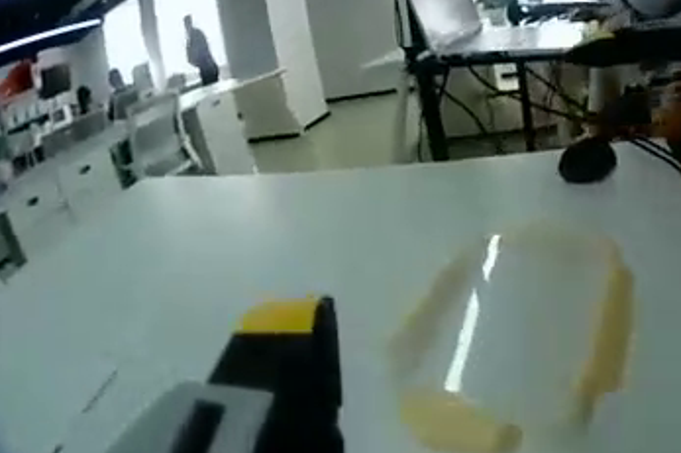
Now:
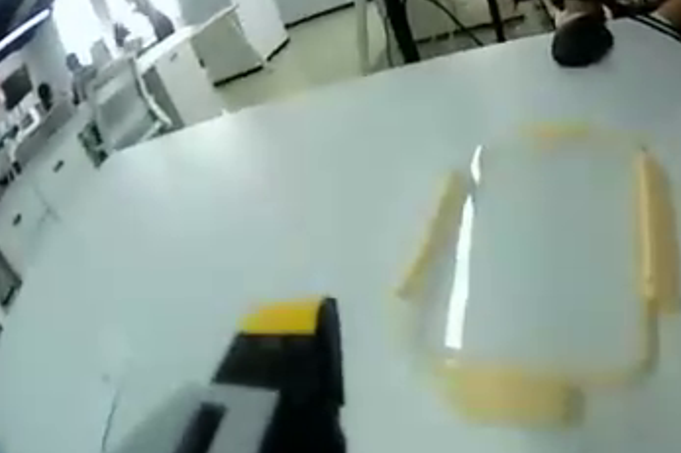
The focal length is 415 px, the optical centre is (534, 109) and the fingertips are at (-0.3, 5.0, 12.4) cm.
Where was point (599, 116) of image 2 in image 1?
[590, 228]
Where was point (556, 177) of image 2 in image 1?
[542, 274]
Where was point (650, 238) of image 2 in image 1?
[603, 330]
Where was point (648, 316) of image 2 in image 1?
[586, 393]
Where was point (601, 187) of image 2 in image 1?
[576, 286]
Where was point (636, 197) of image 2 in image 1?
[603, 297]
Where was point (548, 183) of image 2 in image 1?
[533, 277]
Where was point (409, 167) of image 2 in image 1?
[414, 249]
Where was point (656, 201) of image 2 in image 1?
[617, 302]
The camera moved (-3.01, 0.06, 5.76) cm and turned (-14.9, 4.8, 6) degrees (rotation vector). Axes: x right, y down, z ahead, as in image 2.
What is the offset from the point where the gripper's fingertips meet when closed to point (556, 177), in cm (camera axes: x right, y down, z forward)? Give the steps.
Match in image 1: (542, 274)
Lens distortion: small
Corrected for the turn = (542, 274) rotated by (14.9, -4.8, -6) degrees = (518, 159)
Shift in x = 518 − 556 = -38 px
Pixels from centre = 518 − 534 = -16 px
Depth = (focal length × move right − pixels from centre × move ahead) ÷ shift = (415 × (-3.01) − (-16) × 5.76) ÷ (-38) = (-1249.15 − (-92.16)) ÷ (-38) = -1156.99 ÷ (-38) = 30.4 cm
Right of the camera = (x − centre x) × depth ÷ focal length = (556 − 534) × 30.4 ÷ 415 = 1.6 cm
Down from the camera = (y − centre y) × depth ÷ focal length = (177 − 109) × 30.4 ÷ 415 = 5.0 cm
From the fingertips = (right, down, depth) − fingertips = (1.6, 5.0, 30.4) − (-0.3, 5.0, 12.4) = (1.9, 0.0, 18.0) cm
Would closing now pinch that exact spot? no
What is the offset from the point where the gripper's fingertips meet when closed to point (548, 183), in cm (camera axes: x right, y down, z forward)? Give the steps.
Match in image 1: (533, 277)
Lens distortion: small
Corrected for the turn = (533, 277) rotated by (14.9, -4.8, -6) degrees = (510, 162)
Shift in x = 510 − 548 = -38 px
Pixels from centre = 510 − 534 = -24 px
Depth = (focal length × move right − pixels from centre × move ahead) ÷ shift = (415 × (-3.01) − (-24) × 5.76) ÷ (-38) = (-1249.15 − (-138.24)) ÷ (-38) = -1110.91 ÷ (-38) = 29.2 cm
Right of the camera = (x − centre x) × depth ÷ focal length = (548 − 534) × 29.2 ÷ 415 = 1.0 cm
Down from the camera = (y − centre y) × depth ÷ focal length = (183 − 109) × 29.2 ÷ 415 = 5.2 cm
From the fingertips = (right, down, depth) − fingertips = (1.0, 5.2, 29.2) − (-0.3, 5.0, 12.4) = (1.3, 0.2, 16.8) cm
Would closing now pinch that exact spot? no
